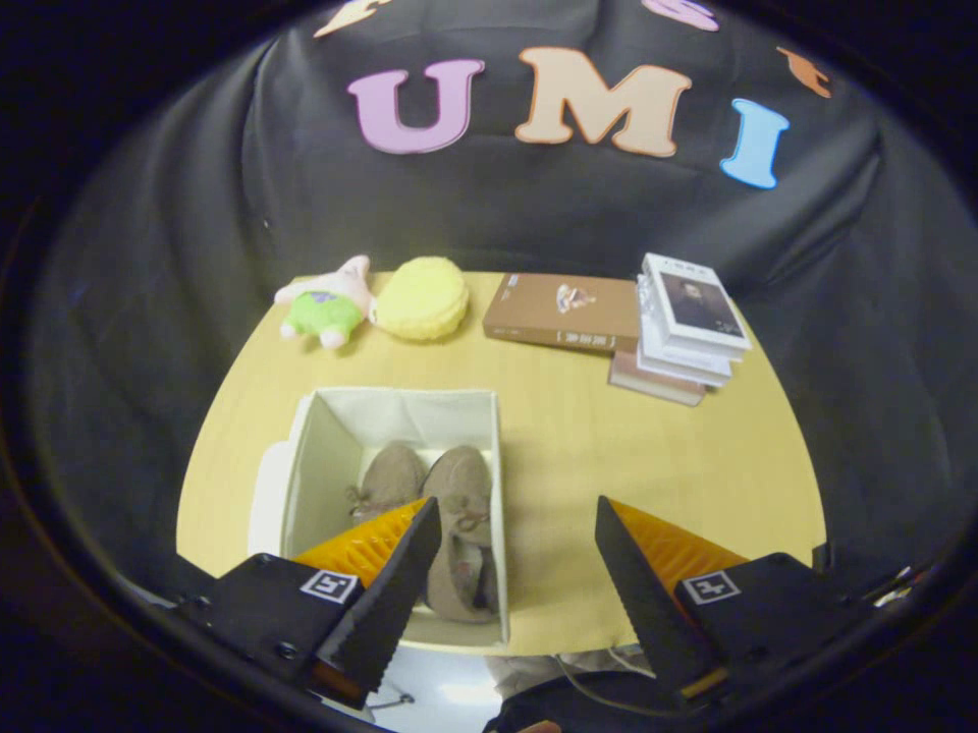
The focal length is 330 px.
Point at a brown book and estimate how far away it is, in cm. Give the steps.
Location: (571, 312)
Endpoints: (490, 305), (638, 317)
Apparent size = √((638 − 490)² + (317 − 305)²) = 148 px
True size ≈ 26.4 cm
Depth = focal length × true size / apparent size = 330 × 26.4 / 148 = 58.9 cm
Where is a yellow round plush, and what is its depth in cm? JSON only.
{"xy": [422, 303], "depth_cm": 51.5}
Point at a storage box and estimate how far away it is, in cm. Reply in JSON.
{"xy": [348, 420], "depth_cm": 35.8}
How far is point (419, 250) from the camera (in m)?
0.777
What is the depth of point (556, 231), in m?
0.751
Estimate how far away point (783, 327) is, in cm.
95.6
